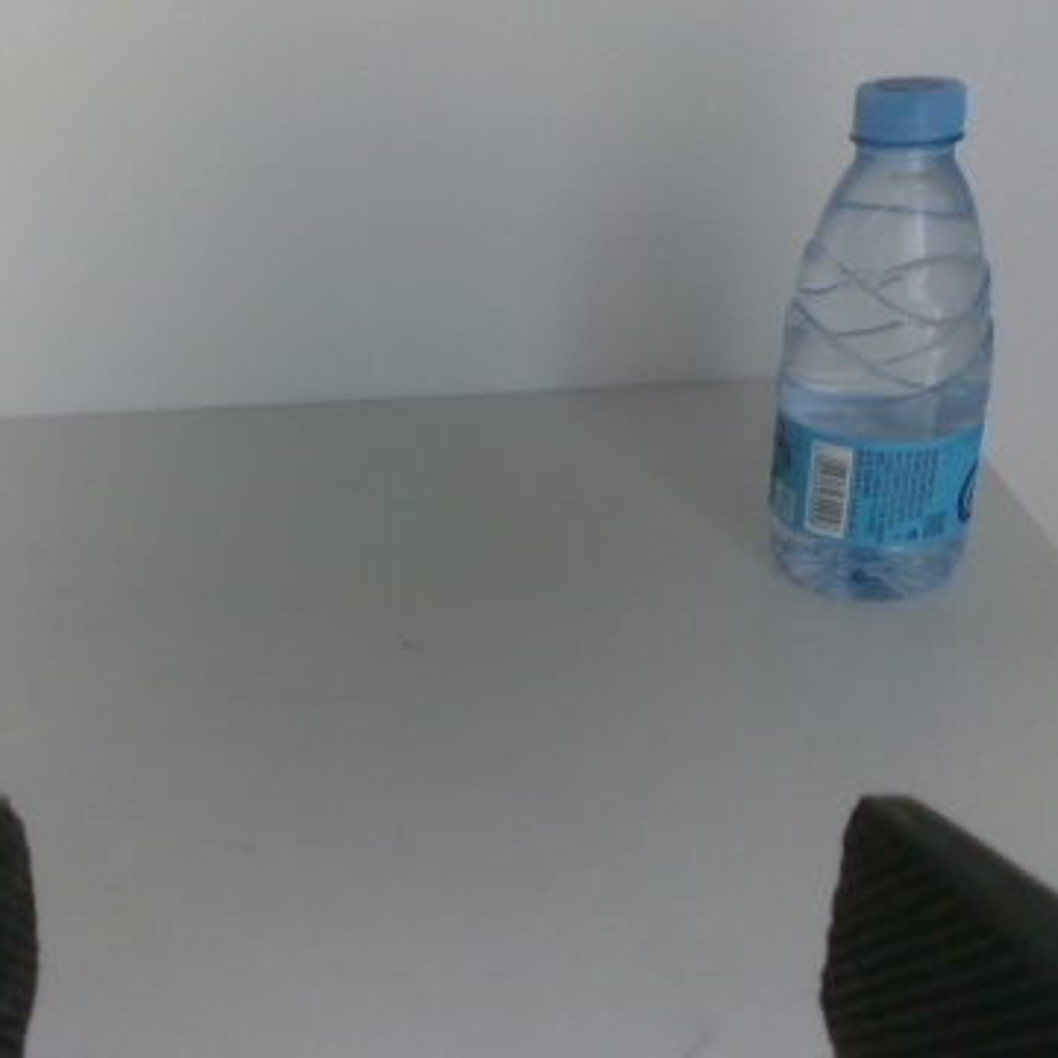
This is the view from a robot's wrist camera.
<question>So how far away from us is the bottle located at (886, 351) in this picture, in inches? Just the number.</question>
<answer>16.0</answer>
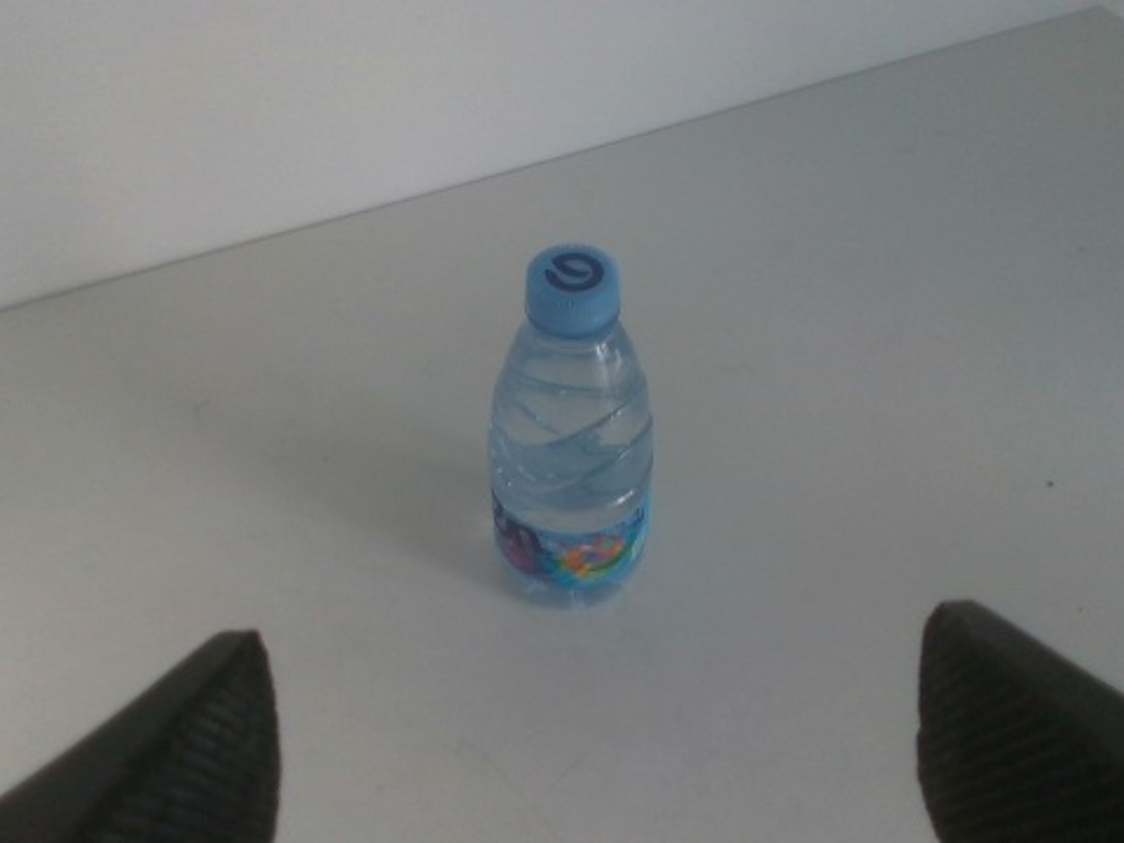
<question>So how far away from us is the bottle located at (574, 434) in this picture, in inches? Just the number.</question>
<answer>14.1</answer>
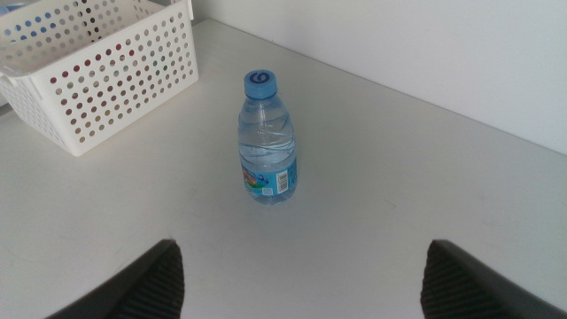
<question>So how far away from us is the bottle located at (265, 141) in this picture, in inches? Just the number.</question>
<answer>16.2</answer>
